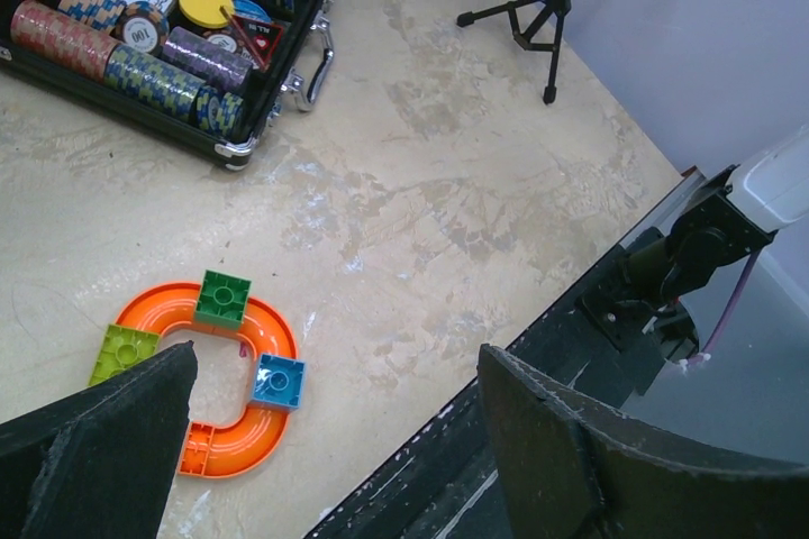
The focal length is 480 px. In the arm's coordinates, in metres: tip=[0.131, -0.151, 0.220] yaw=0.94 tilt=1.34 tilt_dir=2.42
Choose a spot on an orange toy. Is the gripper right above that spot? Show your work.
Orange toy: pixel (224, 449)
Going straight down, the gripper lands at: (235, 442)
Offset right in the picture ≈ -0.007 m
Offset up in the picture ≈ -0.005 m
Picture right, in the arm's axes = (cos(yaw), sin(yaw)) = (cos(0.94), sin(0.94)) = (0.590, 0.808)
Picture up, in the arm's axes = (-sin(yaw), cos(yaw)) = (-0.808, 0.590)
Move = offset right × picture right + offset up × picture up = -0.007 × (0.590, 0.808) + (-0.005) × (-0.808, 0.590) = (0.000, -0.009) m
New position = tip + move = (0.131, -0.151) + (0.000, -0.009) = (0.131, -0.160) m
Length of the move = √(0.000² + (-0.009)²) = 0.009 m
Lined up (within 0.02 m)? 0.009 < 0.02, so yes
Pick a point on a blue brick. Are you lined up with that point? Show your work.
Blue brick: pixel (280, 371)
Going straight down, the gripper lands at: (235, 442)
Offset right in the picture ≈ 0.020 m
Offset up in the picture ≈ 0.044 m
Picture right, in the arm's axes = (cos(yaw), sin(yaw)) = (cos(0.94), sin(0.94)) = (0.590, 0.808)
Picture up, in the arm's axes = (-sin(yaw), cos(yaw)) = (-0.808, 0.590)
Move = offset right × picture right + offset up × picture up = 0.020 × (0.590, 0.808) + 0.044 × (-0.808, 0.590) = (-0.024, 0.042) m
New position = tip + move = (0.131, -0.151) + (-0.024, 0.042) = (0.107, -0.109) m
Length of the move = √((-0.024)² + 0.042²) = 0.048 m
Lined up (within 0.02 m)? 0.048 ≥ 0.02, so no
